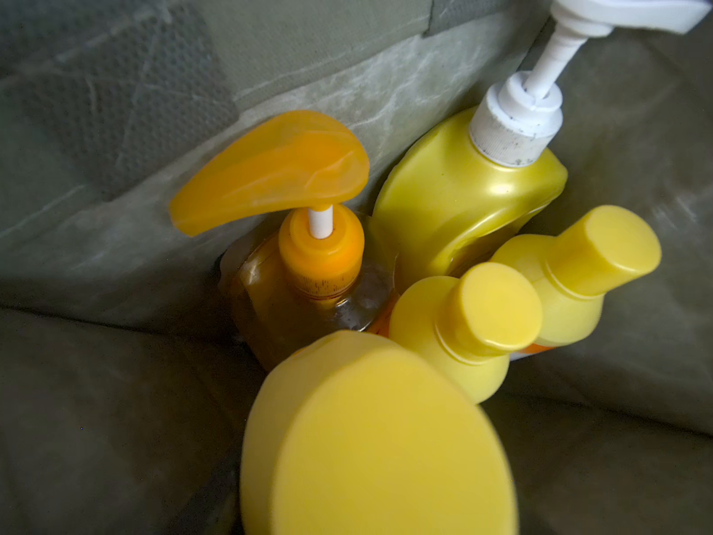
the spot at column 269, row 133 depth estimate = 78 millimeters
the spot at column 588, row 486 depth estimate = 156 millimeters
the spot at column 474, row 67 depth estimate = 138 millimeters
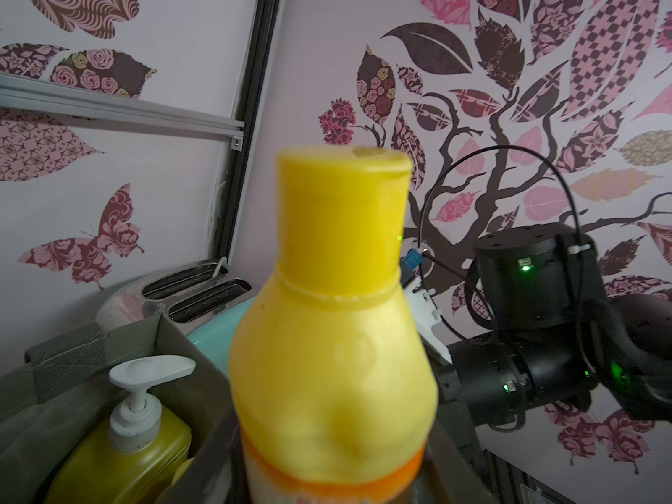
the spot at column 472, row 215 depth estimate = 538 millimeters
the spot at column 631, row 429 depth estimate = 540 millimeters
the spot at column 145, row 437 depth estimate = 223 millimeters
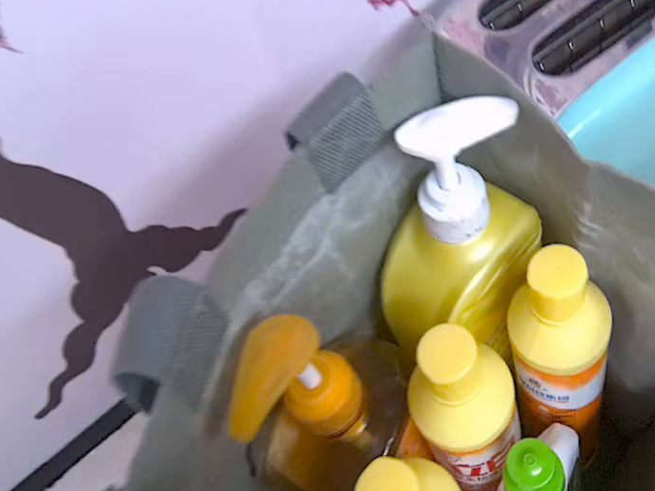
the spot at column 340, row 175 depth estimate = 298 millimeters
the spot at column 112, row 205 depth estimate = 553 millimeters
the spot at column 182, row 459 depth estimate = 258 millimeters
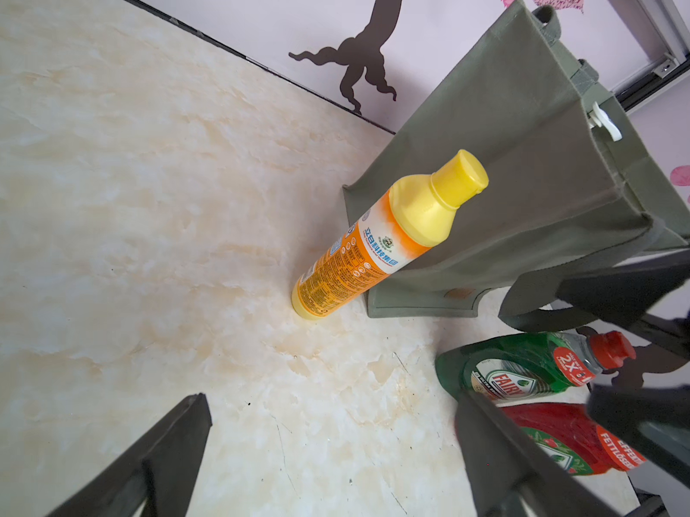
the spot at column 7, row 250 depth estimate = 221 millimeters
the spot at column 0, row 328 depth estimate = 203 millimeters
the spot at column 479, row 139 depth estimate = 307 millimeters
